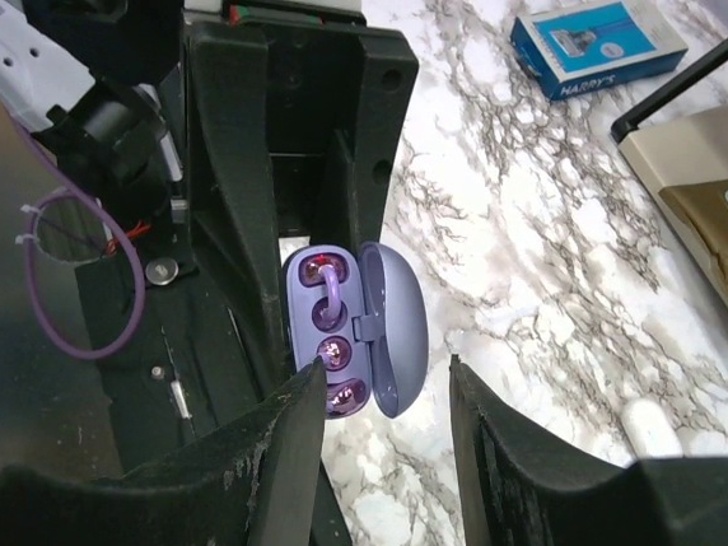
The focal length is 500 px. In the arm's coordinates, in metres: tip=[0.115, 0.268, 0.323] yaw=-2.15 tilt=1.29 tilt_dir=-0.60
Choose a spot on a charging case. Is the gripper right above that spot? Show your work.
Charging case: at (382, 323)
Going straight down, the gripper lands at: (383, 394)
Offset right in the picture ≈ -0.001 m
Offset up in the picture ≈ 0.021 m
Picture right, in the arm's axes = (cos(yaw), sin(yaw)) = (cos(-2.15), sin(-2.15)) = (-0.547, -0.837)
Picture up, in the arm's axes = (-sin(yaw), cos(yaw)) = (0.837, -0.547)
Move = offset right × picture right + offset up × picture up = -0.001 × (-0.547, -0.837) + 0.021 × (0.837, -0.547) = (0.018, -0.011) m
Target = tip + move = (0.115, 0.268) + (0.018, -0.011) = (0.133, 0.257) m
Length of the move = √(0.018² + (-0.011)²) = 0.021 m
Lined up (within 0.02 m)? 0.021 ≥ 0.02, so no
